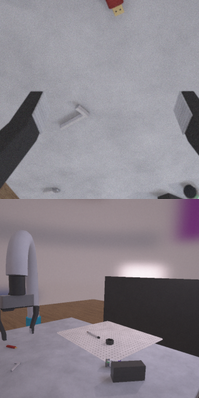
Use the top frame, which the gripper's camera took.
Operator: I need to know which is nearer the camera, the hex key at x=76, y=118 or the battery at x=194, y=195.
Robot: the hex key
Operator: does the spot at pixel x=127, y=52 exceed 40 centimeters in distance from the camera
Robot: no
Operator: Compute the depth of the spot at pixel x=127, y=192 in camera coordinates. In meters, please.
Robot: 0.387 meters
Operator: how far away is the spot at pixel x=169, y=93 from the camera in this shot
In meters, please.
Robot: 0.190 meters
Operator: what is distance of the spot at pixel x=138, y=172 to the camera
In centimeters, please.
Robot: 32.1 centimeters
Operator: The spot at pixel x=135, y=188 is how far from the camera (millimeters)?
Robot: 373 millimeters
